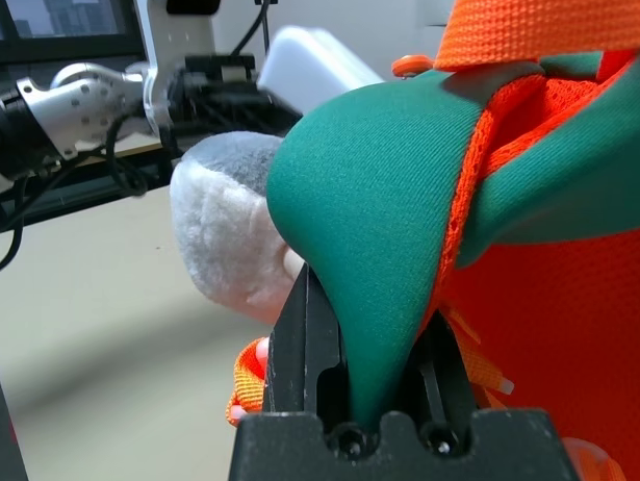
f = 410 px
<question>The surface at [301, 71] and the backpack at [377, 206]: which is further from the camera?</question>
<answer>The surface at [301, 71].</answer>
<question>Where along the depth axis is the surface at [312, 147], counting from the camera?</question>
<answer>Around 9.2 centimetres.</answer>
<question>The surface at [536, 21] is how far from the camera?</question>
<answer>Around 7.8 centimetres.</answer>
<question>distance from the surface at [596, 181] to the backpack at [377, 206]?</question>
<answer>Around 4.1 centimetres.</answer>
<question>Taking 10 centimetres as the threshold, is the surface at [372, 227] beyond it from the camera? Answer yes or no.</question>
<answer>No.</answer>
